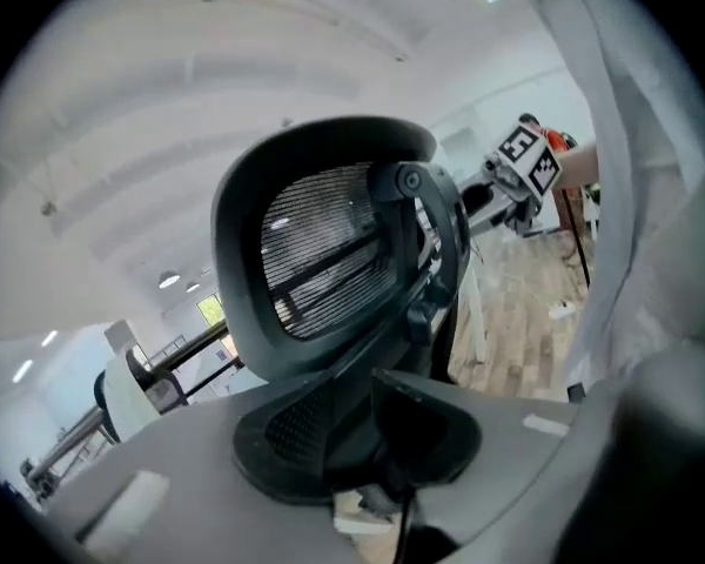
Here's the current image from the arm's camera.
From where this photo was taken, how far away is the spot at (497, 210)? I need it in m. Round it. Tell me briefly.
The z-distance from the camera to the spot at (497, 210) is 0.20 m.
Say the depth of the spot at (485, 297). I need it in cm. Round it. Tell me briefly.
The camera sees the spot at (485, 297) at a depth of 154 cm.
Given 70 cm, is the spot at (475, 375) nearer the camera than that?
Nope.
